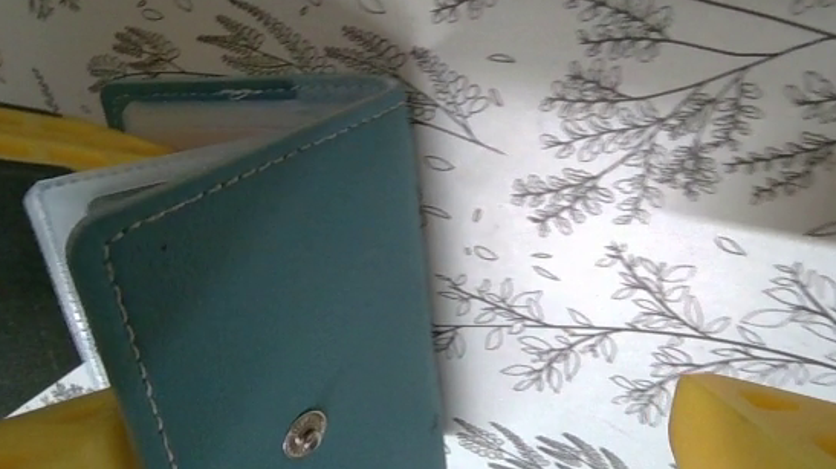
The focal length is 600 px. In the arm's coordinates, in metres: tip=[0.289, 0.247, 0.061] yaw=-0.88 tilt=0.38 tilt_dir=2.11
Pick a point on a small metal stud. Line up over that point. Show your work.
Small metal stud: at (307, 431)
Going straight down, the gripper lands at: (498, 258)
Offset right in the picture ≈ -0.022 m
Offset up in the picture ≈ -0.014 m
Picture right, in the arm's axes = (cos(yaw), sin(yaw)) = (cos(-0.88), sin(-0.88)) = (0.637, -0.771)
Picture up, in the arm's axes = (-sin(yaw), cos(yaw)) = (0.771, 0.637)
Move = offset right × picture right + offset up × picture up = -0.022 × (0.637, -0.771) + (-0.014) × (0.771, 0.637) = (-0.025, 0.008) m
New position = tip + move = (0.289, 0.247) + (-0.025, 0.008) = (0.264, 0.255) m
Length of the move = √((-0.025)² + 0.008²) = 0.026 m
Lined up to begin with (within 0.02 m)? 0.026 ≥ 0.02, so no
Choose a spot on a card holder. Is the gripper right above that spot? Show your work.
Card holder: at (246, 277)
Going straight down, the gripper lands at: (498, 258)
Offset right in the picture ≈ -0.026 m
Offset up in the picture ≈ 0.020 m (measured in the arm's xy plane; from this camera angle, the point appears below the landing spot)
Picture right, in the arm's axes = (cos(yaw), sin(yaw)) = (cos(-0.88), sin(-0.88)) = (0.637, -0.771)
Picture up, in the arm's axes = (-sin(yaw), cos(yaw)) = (0.771, 0.637)
Move = offset right × picture right + offset up × picture up = -0.026 × (0.637, -0.771) + 0.020 × (0.771, 0.637) = (-0.001, 0.033) m
New position = tip + move = (0.289, 0.247) + (-0.001, 0.033) = (0.288, 0.280) m
Length of the move = √((-0.001)² + 0.033²) = 0.033 m
Lined up (within 0.02 m)? 0.033 ≥ 0.02, so no
